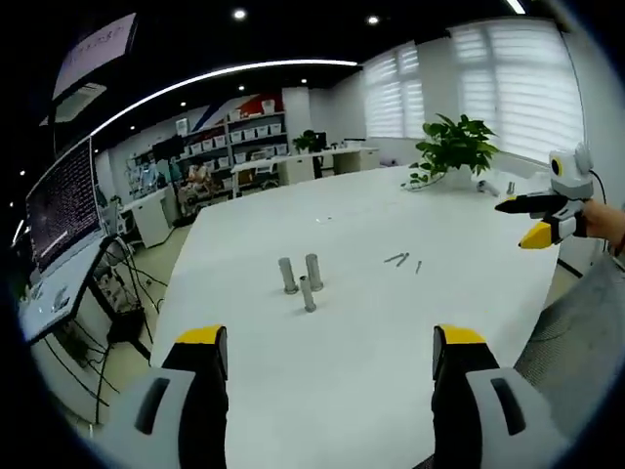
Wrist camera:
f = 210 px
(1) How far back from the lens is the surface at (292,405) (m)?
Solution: It's about 0.18 meters away.
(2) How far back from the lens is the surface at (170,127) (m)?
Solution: It's about 3.68 meters away.
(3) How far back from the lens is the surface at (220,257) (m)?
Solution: It's about 0.55 meters away.
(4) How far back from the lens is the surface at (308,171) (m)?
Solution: It's about 3.06 meters away.
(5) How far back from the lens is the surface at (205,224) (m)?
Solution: It's about 0.87 meters away.
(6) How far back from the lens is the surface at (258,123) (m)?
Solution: It's about 4.54 meters away.
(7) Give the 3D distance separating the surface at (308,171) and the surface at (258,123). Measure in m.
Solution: I get 2.84 meters.
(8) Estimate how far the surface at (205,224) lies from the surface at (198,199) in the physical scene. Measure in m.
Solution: I get 3.69 meters.
